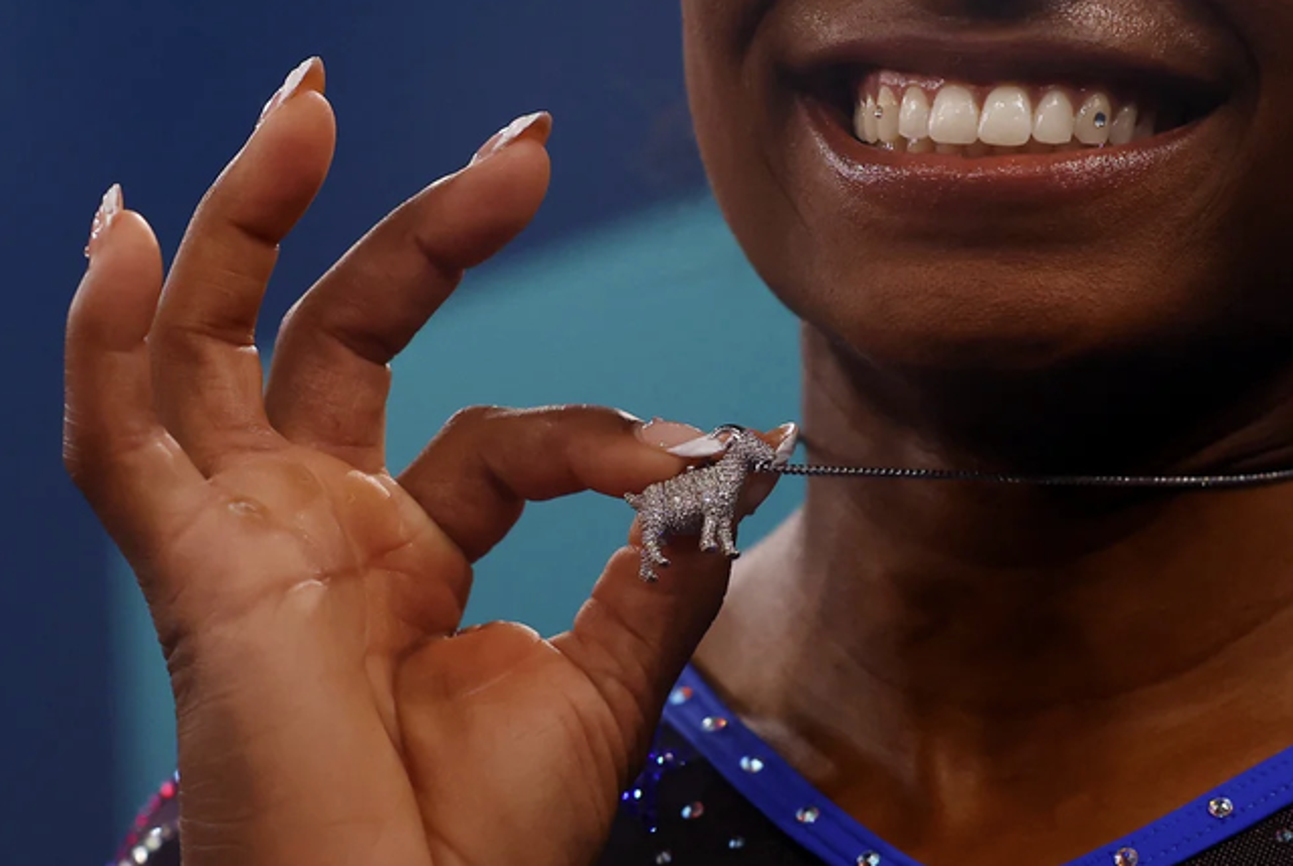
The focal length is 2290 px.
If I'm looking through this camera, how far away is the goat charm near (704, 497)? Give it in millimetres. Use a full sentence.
The goat charm near (704, 497) sits 332 mm from the camera.
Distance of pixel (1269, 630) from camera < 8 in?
no
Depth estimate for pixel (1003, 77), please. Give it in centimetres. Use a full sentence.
The range from the camera to pixel (1003, 77) is 34.7 cm.
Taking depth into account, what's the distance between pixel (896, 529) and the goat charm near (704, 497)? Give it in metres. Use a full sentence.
The distance from pixel (896, 529) to the goat charm near (704, 497) is 0.073 m.
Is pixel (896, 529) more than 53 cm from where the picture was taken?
no
